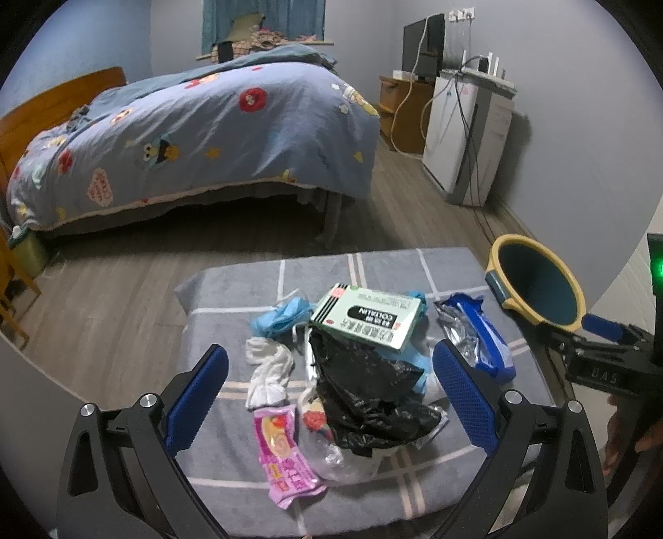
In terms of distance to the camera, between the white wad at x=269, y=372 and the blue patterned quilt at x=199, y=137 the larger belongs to the blue patterned quilt.
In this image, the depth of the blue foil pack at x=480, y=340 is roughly 0.28 metres.
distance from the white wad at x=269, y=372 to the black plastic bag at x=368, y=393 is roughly 0.15 metres
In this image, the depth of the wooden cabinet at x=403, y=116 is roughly 1.33 metres.
